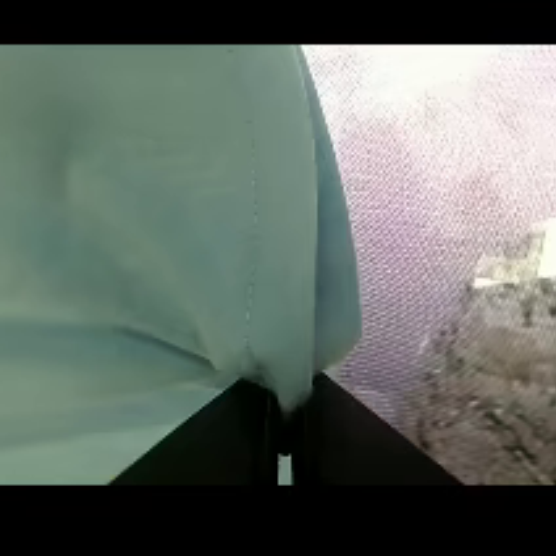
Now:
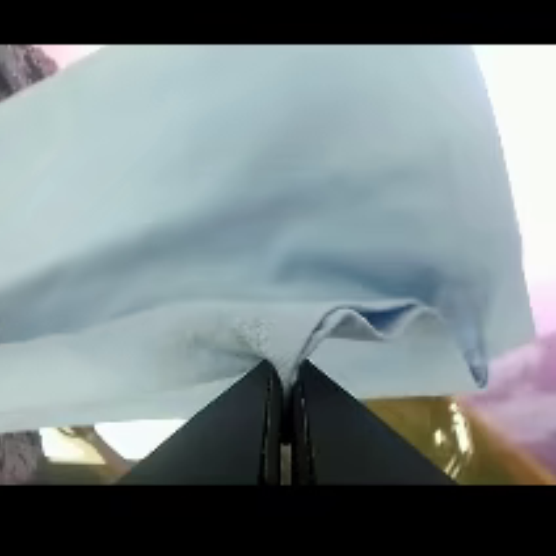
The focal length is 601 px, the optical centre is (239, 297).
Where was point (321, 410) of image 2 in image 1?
on the gripper
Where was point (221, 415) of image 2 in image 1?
on the gripper
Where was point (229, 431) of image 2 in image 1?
on the gripper
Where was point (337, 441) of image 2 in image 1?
on the gripper
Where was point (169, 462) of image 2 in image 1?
on the gripper
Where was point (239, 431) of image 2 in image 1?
on the gripper
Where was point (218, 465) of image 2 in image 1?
on the gripper
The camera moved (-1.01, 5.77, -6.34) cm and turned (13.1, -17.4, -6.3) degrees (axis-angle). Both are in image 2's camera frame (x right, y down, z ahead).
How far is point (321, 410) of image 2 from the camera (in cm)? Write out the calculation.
Match in image 1: it moves with the camera, so can't triangulate
Depth ≈ 13.4 cm
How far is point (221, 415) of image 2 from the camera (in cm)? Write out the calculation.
Match in image 1: it moves with the camera, so can't triangulate
Depth ≈ 12.9 cm
